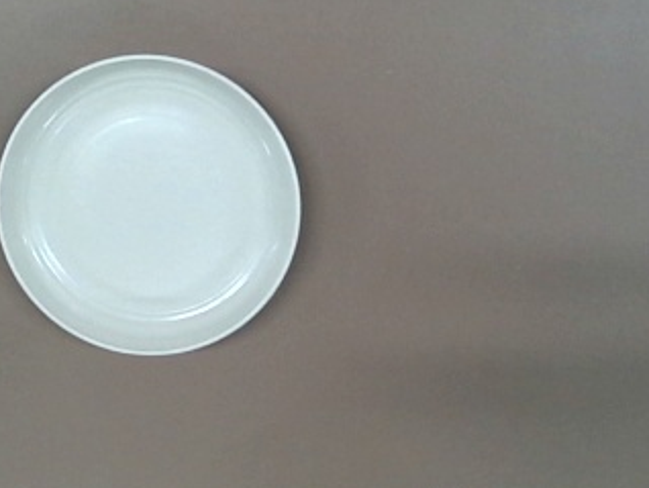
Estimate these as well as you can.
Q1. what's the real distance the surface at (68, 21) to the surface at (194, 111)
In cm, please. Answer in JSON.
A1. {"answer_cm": 10.1}

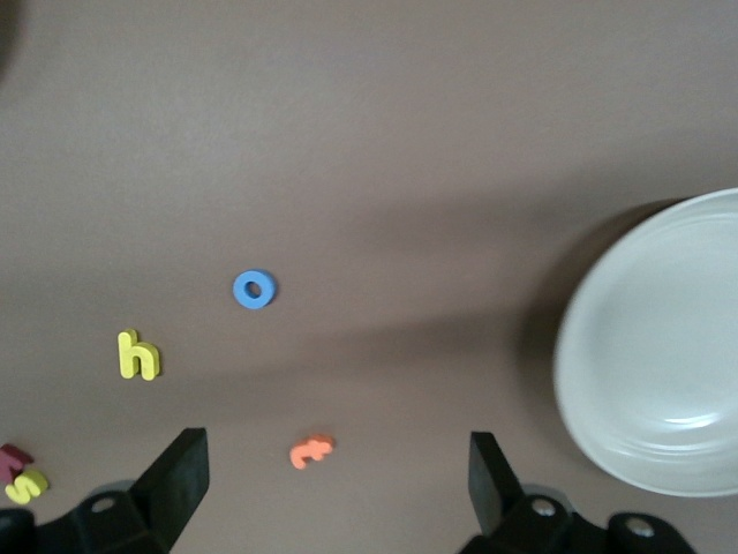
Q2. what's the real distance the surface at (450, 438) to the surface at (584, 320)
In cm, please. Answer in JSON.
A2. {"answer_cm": 12.1}

